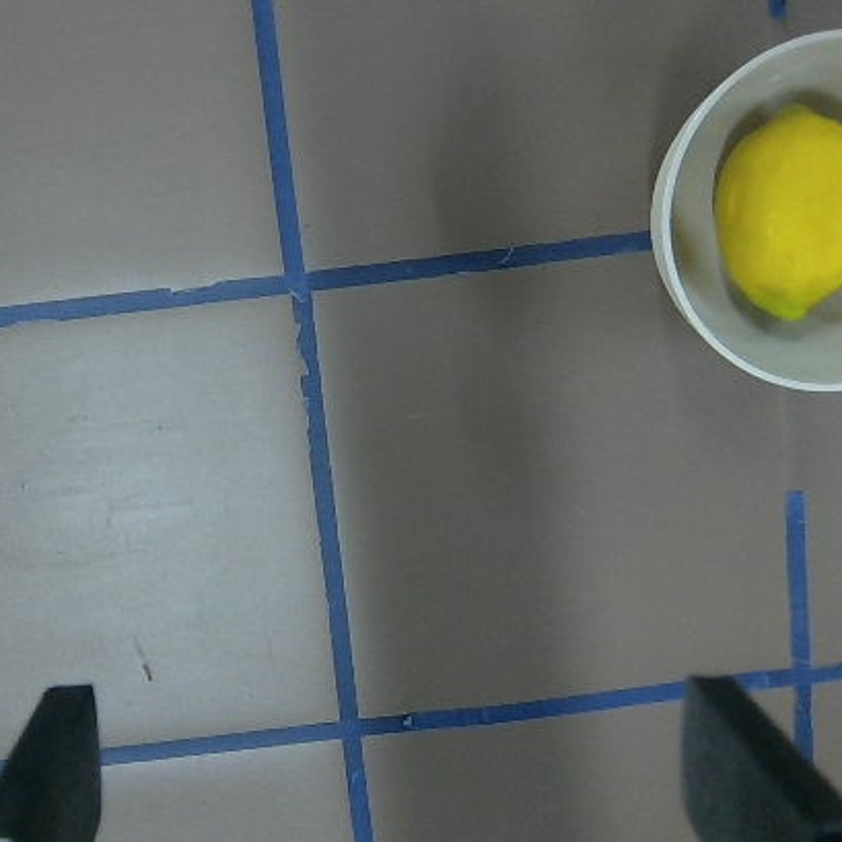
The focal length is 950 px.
finger-to-lemon gap - 34.2 cm
